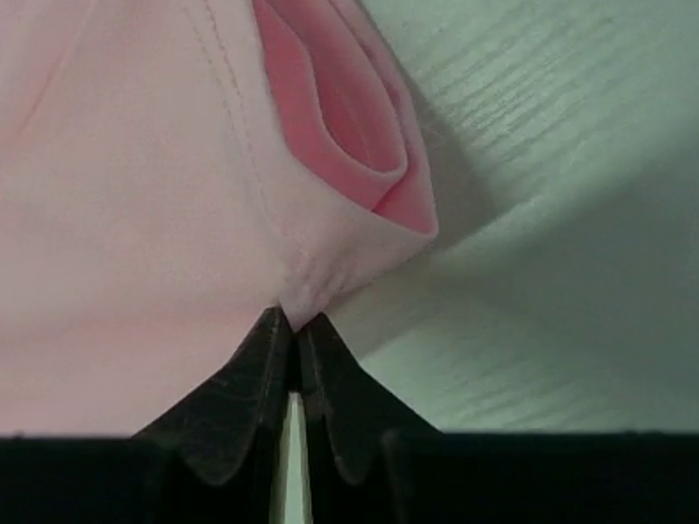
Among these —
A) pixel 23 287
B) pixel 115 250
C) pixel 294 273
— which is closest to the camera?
pixel 294 273

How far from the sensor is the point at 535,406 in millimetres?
159

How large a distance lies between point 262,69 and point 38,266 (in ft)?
0.322

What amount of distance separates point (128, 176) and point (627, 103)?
12.0cm

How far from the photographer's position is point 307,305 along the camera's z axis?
0.529ft

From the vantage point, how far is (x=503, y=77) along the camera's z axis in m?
0.145

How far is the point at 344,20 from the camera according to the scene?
0.495 feet

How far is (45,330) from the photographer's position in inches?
8.23

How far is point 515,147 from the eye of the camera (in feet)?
0.485

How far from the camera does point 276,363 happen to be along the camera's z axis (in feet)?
0.373

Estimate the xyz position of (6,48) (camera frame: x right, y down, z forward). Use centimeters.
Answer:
(-9.7, -6.0, 18.7)

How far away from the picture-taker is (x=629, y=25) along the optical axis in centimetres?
13.4

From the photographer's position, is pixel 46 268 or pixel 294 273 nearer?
pixel 294 273

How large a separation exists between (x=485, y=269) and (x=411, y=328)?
2.2 centimetres

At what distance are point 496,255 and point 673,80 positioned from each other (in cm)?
4.8

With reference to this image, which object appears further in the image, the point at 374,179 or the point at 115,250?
the point at 115,250

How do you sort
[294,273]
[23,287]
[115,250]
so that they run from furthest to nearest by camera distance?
[23,287], [115,250], [294,273]

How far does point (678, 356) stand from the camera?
14.5cm

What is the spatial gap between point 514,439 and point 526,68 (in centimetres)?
12.2

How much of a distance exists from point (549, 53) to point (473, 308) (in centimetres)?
5.6

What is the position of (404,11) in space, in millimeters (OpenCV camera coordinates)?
(12, -54, 150)

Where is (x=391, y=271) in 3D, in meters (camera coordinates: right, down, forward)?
(0.010, 0.002, 0.162)
